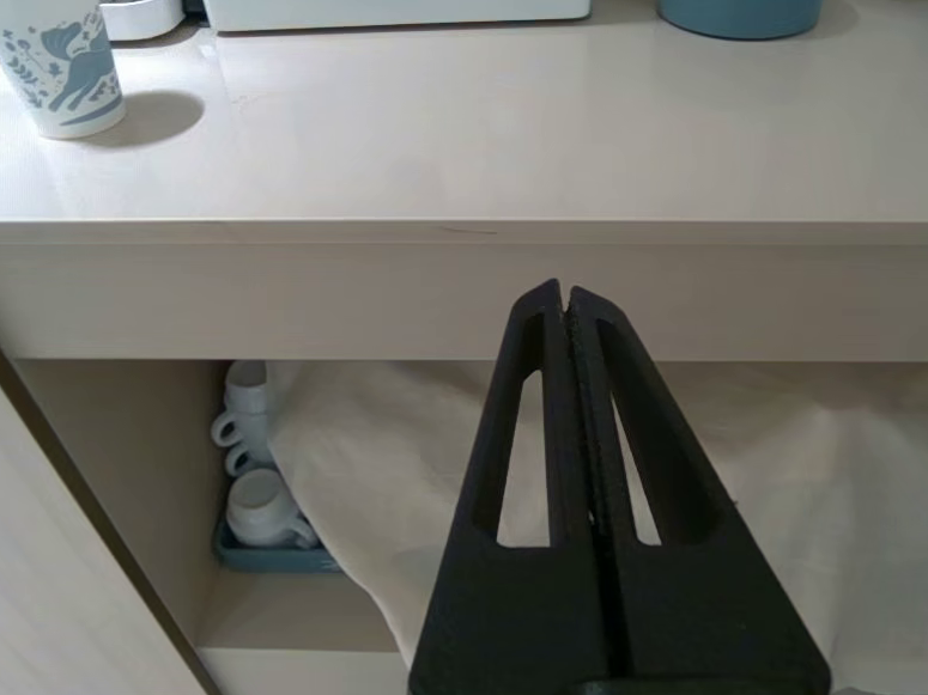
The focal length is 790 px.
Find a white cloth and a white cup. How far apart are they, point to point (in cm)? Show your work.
White cloth: pixel (872, 456), depth ≈ 65.7 cm
White cup: pixel (265, 518), depth ≈ 75.4 cm
Difference in the image plane ≈ 54.5 cm
Depth difference = 75.4 - 65.7 = 9.7 cm
Total distance = sqrt(difference in the image plane^2 + depth difference^2) = sqrt(54.5^2 + 9.7^2) = 55.4 cm
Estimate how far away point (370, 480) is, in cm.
70.6
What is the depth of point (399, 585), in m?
0.716
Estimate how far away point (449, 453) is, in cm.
69.8
